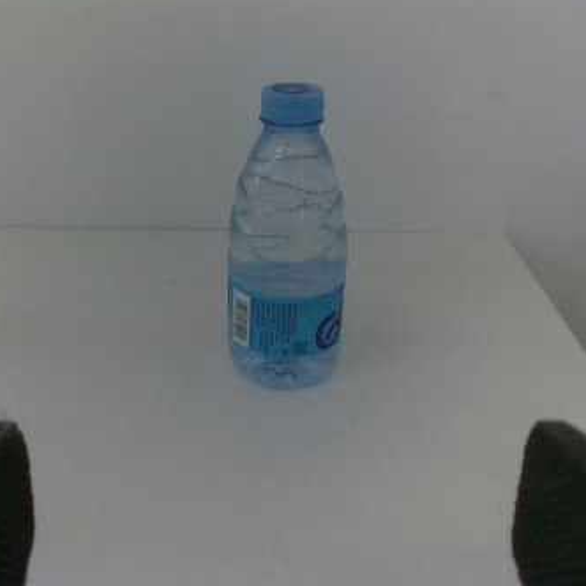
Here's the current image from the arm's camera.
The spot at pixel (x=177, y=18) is 16.4 cm above the table.
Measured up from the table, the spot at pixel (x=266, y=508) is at 0.0 cm.
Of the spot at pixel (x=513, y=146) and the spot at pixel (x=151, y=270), the spot at pixel (x=513, y=146) is higher.
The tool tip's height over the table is 17.8 cm.
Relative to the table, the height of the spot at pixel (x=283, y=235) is 9.4 cm.
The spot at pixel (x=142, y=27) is 15.6 cm above the table.
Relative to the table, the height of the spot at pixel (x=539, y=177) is 5.4 cm.
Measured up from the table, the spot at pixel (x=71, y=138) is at 7.0 cm.
